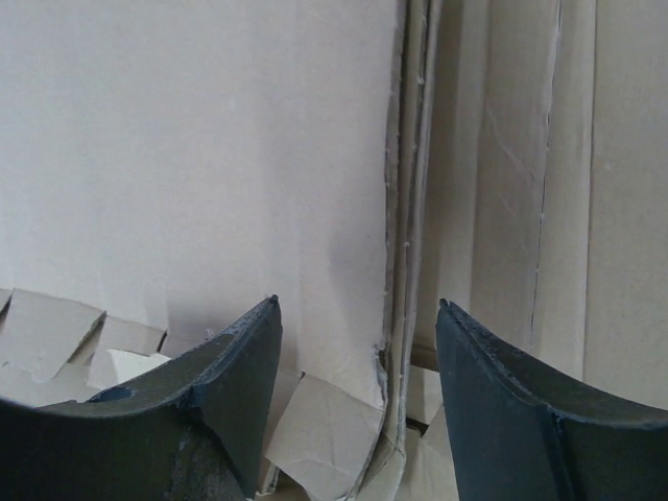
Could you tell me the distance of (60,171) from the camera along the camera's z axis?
27.0 centimetres

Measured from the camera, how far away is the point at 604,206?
0.142m

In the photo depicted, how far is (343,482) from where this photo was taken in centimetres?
16.4

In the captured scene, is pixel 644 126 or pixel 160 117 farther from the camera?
pixel 160 117

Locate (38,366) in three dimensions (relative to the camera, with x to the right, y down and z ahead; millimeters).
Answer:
(-175, 69, 277)

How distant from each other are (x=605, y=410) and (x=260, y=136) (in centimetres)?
16.7

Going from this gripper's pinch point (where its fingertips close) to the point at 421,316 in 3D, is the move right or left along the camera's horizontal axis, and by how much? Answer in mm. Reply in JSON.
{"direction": "right", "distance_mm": 27}

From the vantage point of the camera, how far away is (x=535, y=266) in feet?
0.523

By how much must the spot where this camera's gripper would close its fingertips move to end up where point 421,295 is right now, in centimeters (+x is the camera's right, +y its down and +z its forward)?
(2.6, -0.1, 2.8)

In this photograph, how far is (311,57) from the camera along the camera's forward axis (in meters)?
0.165

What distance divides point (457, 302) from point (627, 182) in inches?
2.80

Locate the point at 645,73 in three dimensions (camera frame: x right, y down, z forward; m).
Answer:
(0.092, -0.053, 0.127)

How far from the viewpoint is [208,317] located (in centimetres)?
23.0

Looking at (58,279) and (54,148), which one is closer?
(54,148)

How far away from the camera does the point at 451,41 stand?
0.152 meters

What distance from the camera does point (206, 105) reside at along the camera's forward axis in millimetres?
211

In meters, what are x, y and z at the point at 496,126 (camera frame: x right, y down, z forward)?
(0.057, -0.044, 0.156)

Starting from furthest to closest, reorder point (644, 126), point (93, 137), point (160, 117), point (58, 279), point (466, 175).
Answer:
point (58, 279)
point (93, 137)
point (160, 117)
point (466, 175)
point (644, 126)

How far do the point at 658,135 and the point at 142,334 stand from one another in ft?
0.840

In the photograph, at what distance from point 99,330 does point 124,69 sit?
0.151 meters

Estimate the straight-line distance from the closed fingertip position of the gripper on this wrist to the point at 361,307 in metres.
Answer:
0.014

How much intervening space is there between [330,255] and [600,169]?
0.097 meters

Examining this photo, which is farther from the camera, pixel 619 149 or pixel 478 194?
pixel 478 194

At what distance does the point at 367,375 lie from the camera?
0.165 meters

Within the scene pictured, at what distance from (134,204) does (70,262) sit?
7.1 cm

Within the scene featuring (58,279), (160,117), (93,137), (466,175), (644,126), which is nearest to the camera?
(644,126)

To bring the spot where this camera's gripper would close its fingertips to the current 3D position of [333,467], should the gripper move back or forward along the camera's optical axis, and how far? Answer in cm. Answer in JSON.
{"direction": "forward", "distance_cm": 1.9}
